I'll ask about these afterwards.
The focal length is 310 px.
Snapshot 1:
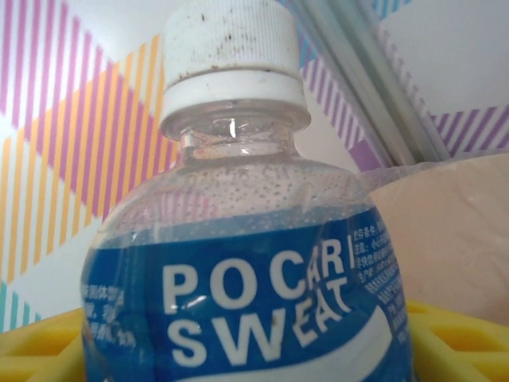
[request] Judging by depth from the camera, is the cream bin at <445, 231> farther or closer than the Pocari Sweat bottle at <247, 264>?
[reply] Farther.
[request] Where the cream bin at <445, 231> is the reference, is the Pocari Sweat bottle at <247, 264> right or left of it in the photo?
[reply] Left.
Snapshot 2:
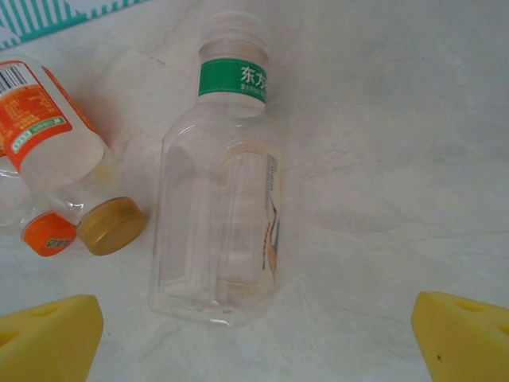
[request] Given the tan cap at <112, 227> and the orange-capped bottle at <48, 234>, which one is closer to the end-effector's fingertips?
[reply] The tan cap.
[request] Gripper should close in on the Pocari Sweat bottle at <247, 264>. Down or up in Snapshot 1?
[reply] Up.
